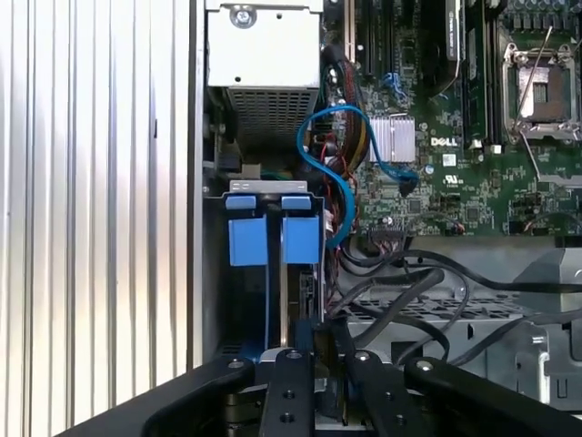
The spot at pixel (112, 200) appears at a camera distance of 34.8 centimeters.
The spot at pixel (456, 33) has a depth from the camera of 28.5 centimeters.
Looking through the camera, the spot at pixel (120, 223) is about 34.8 centimeters away.
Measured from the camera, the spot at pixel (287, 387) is 9.3 centimeters away.
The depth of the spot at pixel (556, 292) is 27.2 centimeters.
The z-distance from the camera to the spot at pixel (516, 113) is 35.6 centimeters.
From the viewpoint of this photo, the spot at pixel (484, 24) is 34.1 centimeters away.
